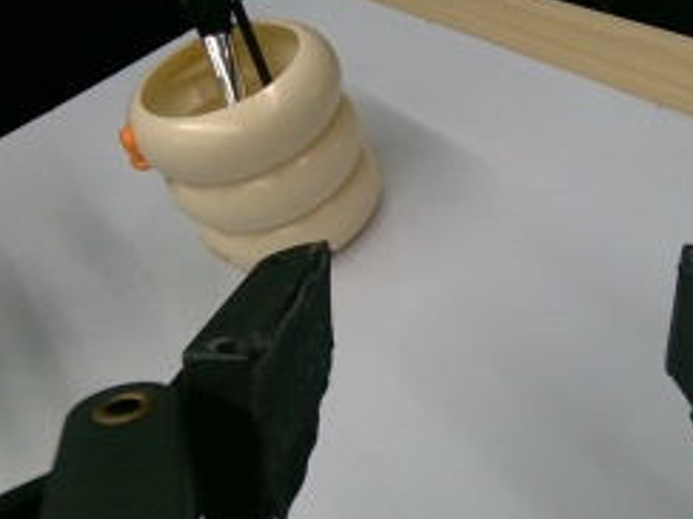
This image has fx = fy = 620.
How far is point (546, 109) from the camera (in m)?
0.375
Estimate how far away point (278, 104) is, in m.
0.265
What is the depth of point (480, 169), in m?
0.350
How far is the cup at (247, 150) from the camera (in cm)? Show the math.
Real size ≈ 9.3 cm
Endpoints: (166, 181), (353, 111)
Size in the image = √((353 − 166)² + (181 − 111)²) = 200 px
Depth = focal length × real size / size in the image = 620 × 9.3 / 200 = 28.8 cm
